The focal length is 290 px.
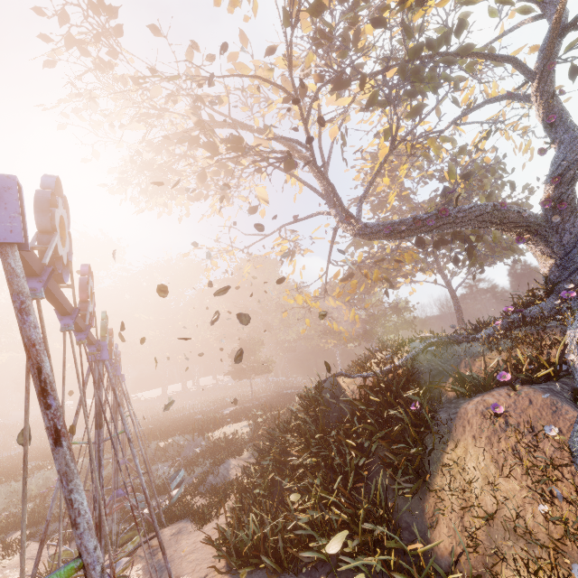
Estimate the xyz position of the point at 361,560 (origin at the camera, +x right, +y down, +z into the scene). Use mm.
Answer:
(1541, 5752, 6125)

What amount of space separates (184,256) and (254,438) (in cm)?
1404

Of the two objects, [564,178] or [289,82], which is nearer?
[564,178]

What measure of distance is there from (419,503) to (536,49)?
2655 centimetres

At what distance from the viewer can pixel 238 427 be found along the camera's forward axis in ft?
75.8

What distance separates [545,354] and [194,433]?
2173 centimetres

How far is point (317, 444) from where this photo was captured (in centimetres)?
947

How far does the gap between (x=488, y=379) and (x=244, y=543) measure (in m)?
8.15

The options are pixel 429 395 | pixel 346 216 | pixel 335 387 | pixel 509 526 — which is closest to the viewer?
pixel 509 526

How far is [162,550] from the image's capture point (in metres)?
6.02

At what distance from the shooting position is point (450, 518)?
627cm

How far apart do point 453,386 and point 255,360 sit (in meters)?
37.1

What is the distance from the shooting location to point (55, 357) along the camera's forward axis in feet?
206

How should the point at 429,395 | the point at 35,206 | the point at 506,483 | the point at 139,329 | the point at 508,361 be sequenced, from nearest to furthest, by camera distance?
the point at 35,206 < the point at 506,483 < the point at 508,361 < the point at 429,395 < the point at 139,329

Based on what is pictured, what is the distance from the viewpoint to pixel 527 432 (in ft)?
20.8

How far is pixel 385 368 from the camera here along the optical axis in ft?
36.8

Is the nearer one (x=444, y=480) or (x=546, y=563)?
(x=546, y=563)

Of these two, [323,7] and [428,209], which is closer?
[323,7]

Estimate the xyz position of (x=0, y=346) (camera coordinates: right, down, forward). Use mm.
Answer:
(-55132, 10957, 55219)

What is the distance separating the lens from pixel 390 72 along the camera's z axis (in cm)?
1384

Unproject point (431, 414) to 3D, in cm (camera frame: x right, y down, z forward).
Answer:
(420, 372, 852)

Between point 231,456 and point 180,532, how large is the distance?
6.91 metres

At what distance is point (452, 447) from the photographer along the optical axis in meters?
7.08
